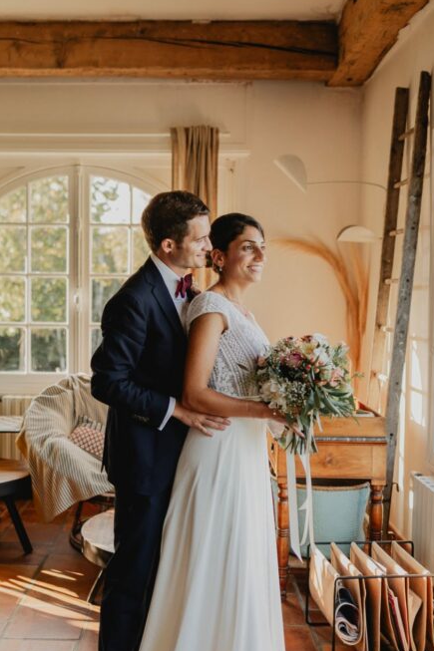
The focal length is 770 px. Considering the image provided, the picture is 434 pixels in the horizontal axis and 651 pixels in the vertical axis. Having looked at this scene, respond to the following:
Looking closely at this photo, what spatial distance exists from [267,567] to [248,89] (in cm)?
375

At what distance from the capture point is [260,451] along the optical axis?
8.51 ft

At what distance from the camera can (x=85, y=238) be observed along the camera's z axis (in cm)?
559

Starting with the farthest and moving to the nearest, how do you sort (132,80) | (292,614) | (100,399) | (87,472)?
(132,80) → (87,472) → (292,614) → (100,399)

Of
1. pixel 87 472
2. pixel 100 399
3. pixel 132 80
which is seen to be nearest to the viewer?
pixel 100 399

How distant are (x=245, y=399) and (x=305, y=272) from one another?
3088mm

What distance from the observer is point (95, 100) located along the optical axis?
17.6ft

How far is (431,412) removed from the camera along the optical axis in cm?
388

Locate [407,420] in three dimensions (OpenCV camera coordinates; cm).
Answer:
(105, 52, 431)

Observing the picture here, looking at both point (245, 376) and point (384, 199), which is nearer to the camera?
point (245, 376)

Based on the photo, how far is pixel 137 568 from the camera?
249 cm

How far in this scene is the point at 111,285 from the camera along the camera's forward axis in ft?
18.5

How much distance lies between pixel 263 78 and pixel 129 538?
363 centimetres

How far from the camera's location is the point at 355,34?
4.40m

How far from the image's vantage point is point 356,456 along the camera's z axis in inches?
150

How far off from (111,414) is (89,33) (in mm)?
3279

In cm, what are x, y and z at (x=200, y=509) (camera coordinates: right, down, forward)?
(-6, 59, 248)

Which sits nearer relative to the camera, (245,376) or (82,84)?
(245,376)

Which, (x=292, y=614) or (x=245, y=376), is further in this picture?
(x=292, y=614)

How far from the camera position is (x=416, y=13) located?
408 centimetres

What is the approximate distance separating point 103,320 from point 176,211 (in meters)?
0.43

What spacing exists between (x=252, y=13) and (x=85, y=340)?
2531 millimetres

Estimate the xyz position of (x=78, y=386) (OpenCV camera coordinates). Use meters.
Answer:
(-0.90, 0.39, 4.94)
